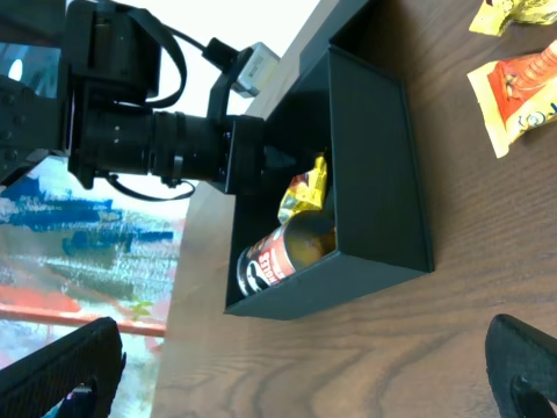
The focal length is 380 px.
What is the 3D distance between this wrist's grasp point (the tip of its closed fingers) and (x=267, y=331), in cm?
37.3

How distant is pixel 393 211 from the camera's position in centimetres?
25.5

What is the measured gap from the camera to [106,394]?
0.092 metres

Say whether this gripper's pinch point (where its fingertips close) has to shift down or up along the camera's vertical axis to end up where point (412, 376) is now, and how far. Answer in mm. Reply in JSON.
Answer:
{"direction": "down", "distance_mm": 77}

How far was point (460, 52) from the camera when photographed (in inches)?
10.92

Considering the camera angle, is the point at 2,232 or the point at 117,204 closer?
the point at 2,232

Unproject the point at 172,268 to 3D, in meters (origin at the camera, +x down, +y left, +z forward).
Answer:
(0.204, 0.359, 1.303)

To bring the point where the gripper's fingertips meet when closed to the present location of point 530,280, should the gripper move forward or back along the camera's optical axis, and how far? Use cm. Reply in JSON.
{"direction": "forward", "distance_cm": 9.6}

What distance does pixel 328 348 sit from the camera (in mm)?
333

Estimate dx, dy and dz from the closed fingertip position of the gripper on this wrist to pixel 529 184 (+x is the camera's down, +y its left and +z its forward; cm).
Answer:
(-4.8, -13.7, 10.9)

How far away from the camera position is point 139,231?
4.324 feet

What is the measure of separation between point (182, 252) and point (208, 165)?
739 mm

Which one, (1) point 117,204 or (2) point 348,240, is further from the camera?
(1) point 117,204

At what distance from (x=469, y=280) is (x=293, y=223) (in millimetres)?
154

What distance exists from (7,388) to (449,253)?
0.779 feet

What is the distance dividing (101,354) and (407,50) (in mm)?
345

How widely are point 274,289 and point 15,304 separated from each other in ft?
3.734

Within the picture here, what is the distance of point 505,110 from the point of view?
206mm

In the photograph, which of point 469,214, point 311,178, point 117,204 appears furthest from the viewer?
point 117,204

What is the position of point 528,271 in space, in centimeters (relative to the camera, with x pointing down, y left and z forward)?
(3.3, -13.4, 19.3)

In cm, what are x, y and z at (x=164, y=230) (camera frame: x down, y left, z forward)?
(7.5, 39.9, 134.4)

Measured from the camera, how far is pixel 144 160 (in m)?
0.297

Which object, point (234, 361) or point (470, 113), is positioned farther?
point (234, 361)

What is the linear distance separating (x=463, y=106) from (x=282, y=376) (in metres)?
0.310

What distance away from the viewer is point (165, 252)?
132.0cm

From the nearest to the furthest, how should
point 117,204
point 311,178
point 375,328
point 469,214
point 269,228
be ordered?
point 469,214 → point 375,328 → point 311,178 → point 269,228 → point 117,204

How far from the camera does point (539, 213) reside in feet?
0.640
